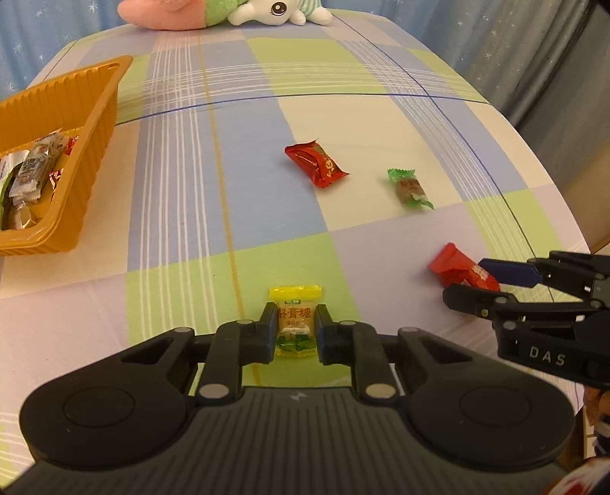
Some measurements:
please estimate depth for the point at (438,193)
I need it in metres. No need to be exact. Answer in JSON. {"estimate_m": 0.25}
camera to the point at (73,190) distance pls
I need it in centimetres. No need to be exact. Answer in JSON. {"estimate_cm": 15}
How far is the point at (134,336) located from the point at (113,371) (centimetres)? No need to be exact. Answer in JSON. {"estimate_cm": 11}
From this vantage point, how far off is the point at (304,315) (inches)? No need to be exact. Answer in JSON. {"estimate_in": 6}
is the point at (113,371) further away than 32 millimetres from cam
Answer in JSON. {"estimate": true}
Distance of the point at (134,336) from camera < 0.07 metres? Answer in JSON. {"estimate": false}
